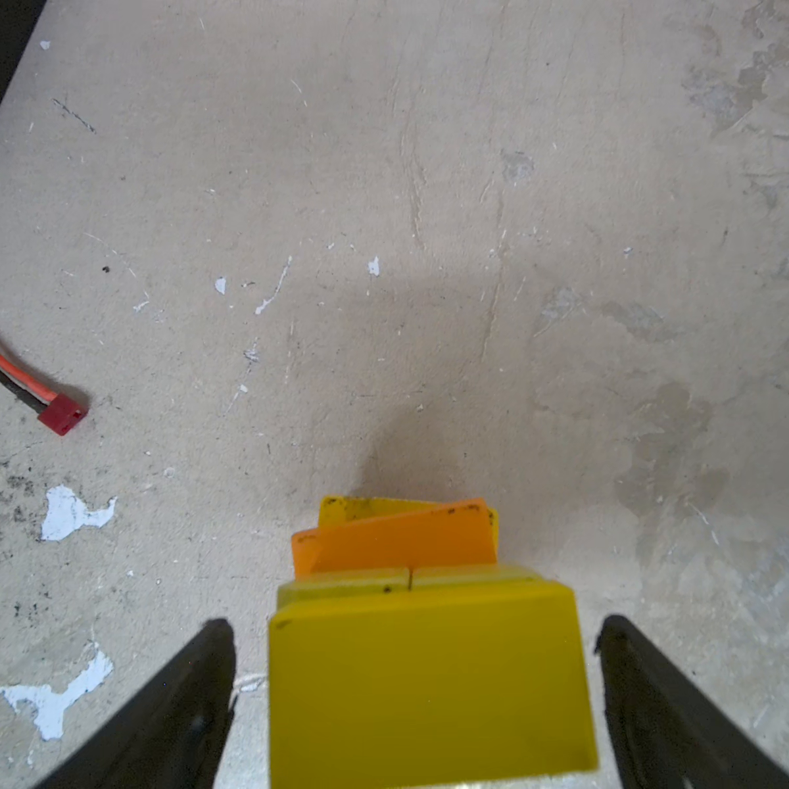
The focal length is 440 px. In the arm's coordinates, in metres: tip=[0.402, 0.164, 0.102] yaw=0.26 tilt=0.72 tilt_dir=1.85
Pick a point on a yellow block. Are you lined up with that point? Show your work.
Yellow block: pixel (430, 686)
Going straight down, the gripper lands at: (409, 646)
Error right in the image ≈ 0.004 m
Error up in the image ≈ -0.002 m
Image right, in the arm's axes = (cos(yaw), sin(yaw)) = (cos(0.26), sin(0.26)) = (0.966, 0.257)
Image up, in the arm's axes = (-sin(yaw), cos(yaw)) = (-0.257, 0.966)
Move = error right · image right + error up · image up = 0.004 · (0.966, 0.257) + (-0.002) · (-0.257, 0.966) = (0.004, -0.001) m
Target = tip + move = (0.402, 0.164) + (0.004, -0.001) = (0.406, 0.163) m
Length of the move = √(0.004² + (-0.001)²) = 0.004 m
Lined up (within 0.02 m)? 0.004 < 0.02, so yes
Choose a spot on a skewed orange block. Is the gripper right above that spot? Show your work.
Skewed orange block: pixel (444, 535)
Going straight down, the gripper lands at: (409, 646)
Error right in the image ≈ 0.010 m
Error up in the image ≈ 0.020 m
Image right, in the arm's axes = (cos(yaw), sin(yaw)) = (cos(0.26), sin(0.26)) = (0.966, 0.257)
Image up, in the arm's axes = (-sin(yaw), cos(yaw)) = (-0.257, 0.966)
Move = error right · image right + error up · image up = 0.010 · (0.966, 0.257) + 0.020 · (-0.257, 0.966) = (0.005, 0.022) m
Target = tip + move = (0.402, 0.164) + (0.005, 0.022) = (0.407, 0.186) m
Length of the move = √(0.005² + 0.022²) = 0.023 m
Lined up (within 0.02 m)? 0.023 ≥ 0.02, so no
